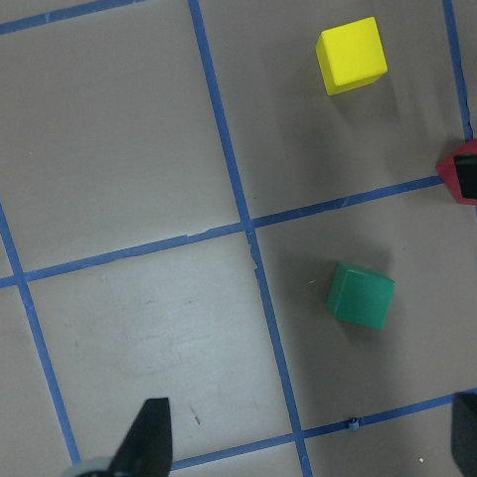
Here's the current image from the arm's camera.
<question>How far from the tips of my gripper is the yellow cube at [350, 50]? Give it in m.</question>
<answer>0.342</answer>
<question>The block at [361, 295]: nearer than 0.1 metres to the end effector's fingertips?</question>
<answer>No.</answer>
